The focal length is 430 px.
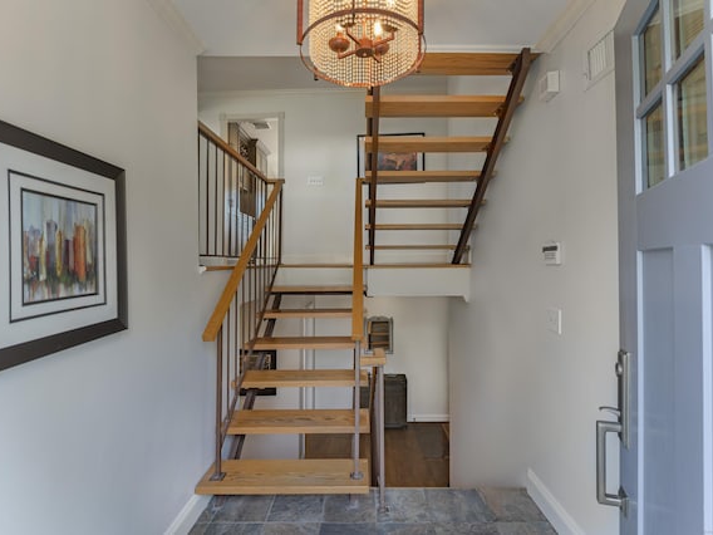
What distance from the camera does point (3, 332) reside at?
1002 millimetres

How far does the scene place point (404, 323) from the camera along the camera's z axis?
6278mm

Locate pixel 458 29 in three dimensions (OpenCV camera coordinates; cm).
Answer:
(48, -112, 205)

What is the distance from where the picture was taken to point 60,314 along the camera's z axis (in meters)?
1.20

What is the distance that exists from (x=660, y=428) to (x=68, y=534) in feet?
5.13

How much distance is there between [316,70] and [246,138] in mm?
4520

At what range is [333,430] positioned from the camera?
7.94 feet

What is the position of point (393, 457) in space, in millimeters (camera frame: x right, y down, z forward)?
(463, 2392, 5447)

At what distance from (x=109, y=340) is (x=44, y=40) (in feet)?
3.04

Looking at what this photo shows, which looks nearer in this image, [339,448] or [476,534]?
[476,534]

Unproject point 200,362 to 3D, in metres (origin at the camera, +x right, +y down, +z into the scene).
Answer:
(-0.85, 0.51, 2.31)

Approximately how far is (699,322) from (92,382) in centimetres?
157

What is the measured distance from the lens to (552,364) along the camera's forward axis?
2163 millimetres

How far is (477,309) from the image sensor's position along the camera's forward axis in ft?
11.6

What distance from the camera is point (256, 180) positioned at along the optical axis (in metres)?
4.78

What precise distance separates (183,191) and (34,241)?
1058 mm

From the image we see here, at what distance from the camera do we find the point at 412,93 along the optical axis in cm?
488

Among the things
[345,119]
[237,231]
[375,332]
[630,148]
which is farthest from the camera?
[375,332]

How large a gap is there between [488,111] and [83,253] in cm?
222

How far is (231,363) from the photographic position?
3.13 metres

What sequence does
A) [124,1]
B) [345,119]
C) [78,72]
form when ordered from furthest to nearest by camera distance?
1. [345,119]
2. [124,1]
3. [78,72]

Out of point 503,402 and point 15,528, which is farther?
point 503,402

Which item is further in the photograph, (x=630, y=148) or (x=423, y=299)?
(x=423, y=299)
